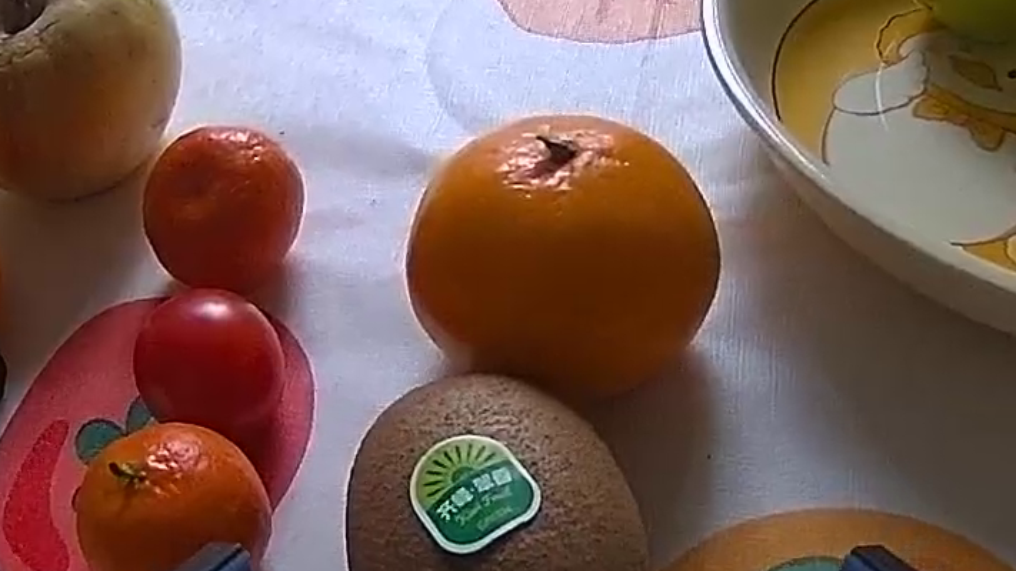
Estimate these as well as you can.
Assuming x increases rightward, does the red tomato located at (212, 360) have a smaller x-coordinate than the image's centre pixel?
yes

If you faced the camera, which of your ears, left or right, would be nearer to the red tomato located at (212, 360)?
right

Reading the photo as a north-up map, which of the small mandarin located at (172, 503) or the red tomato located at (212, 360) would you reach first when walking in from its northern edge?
the red tomato

